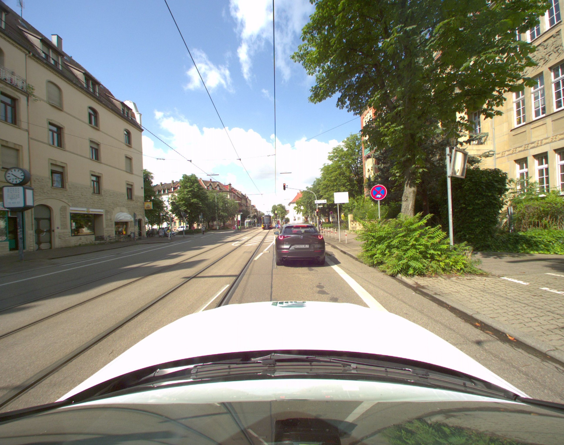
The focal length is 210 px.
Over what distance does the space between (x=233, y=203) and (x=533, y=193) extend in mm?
67526

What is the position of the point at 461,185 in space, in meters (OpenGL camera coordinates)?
(6.77, 1.38, -8.16)

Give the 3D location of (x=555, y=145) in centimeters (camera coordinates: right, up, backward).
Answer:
(1310, 366, -1025)

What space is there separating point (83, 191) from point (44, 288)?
19729 mm

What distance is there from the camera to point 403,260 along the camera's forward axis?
219 inches

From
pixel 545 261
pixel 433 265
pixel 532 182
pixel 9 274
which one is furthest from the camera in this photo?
pixel 532 182

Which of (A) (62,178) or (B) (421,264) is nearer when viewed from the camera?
(B) (421,264)

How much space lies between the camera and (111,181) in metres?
23.9

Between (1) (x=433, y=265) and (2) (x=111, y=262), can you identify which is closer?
(1) (x=433, y=265)

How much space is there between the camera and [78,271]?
334 inches

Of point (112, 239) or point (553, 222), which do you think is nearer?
point (553, 222)

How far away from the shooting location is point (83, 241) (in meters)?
20.0

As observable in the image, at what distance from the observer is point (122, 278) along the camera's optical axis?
6.62m

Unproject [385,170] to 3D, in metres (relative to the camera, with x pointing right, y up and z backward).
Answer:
(5.23, 2.66, -11.11)

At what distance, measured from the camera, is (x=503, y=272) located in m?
5.18

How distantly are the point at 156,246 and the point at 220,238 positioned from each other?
6571 millimetres

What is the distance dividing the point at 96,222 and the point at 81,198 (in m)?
3.28

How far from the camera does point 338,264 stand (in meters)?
7.68

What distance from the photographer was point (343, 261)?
8174 millimetres

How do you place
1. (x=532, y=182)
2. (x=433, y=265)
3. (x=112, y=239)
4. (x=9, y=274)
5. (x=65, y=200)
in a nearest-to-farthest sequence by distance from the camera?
1. (x=433, y=265)
2. (x=9, y=274)
3. (x=532, y=182)
4. (x=65, y=200)
5. (x=112, y=239)

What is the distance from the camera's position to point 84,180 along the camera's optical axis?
67.0ft

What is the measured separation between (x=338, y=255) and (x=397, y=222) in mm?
3817

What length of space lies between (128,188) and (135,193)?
1.07 m
